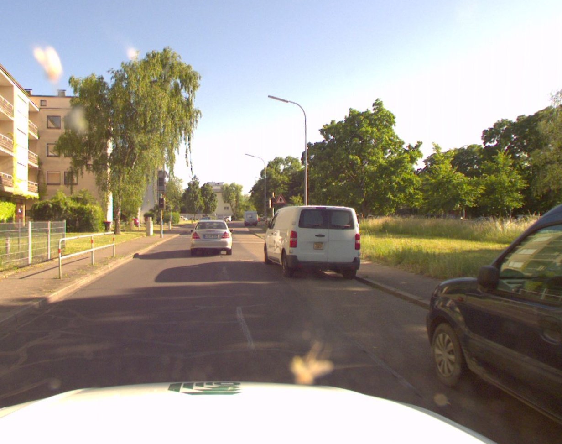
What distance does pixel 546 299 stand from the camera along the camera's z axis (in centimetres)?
324

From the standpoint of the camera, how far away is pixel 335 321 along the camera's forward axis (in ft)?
22.4

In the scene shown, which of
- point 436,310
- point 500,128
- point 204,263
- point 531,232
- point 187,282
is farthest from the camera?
point 500,128

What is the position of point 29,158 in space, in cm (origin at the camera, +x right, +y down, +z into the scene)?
(-2285, -566, 3654)

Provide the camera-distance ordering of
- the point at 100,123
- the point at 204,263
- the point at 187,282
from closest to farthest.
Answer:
the point at 187,282
the point at 204,263
the point at 100,123

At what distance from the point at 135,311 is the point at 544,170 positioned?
210 feet

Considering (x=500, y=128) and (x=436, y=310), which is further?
(x=500, y=128)

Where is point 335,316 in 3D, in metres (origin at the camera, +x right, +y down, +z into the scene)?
(0.76, 1.44, 7.19)

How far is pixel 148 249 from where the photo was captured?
21411 mm

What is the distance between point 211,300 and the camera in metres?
7.96

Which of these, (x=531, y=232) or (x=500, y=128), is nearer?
(x=531, y=232)

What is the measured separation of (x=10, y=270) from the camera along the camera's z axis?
1036 centimetres

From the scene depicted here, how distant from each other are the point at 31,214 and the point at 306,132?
76.6 ft

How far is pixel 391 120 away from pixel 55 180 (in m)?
35.2

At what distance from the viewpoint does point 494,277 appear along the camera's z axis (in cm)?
391

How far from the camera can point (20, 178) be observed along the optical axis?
111 ft

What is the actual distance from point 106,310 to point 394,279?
23.1 ft

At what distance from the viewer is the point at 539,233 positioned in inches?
135

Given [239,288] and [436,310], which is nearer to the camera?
[436,310]

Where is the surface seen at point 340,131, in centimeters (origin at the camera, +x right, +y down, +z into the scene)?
(577, -957, 4908)

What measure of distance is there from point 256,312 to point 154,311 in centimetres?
166

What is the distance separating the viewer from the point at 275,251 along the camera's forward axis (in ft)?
42.7

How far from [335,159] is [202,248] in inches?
1219
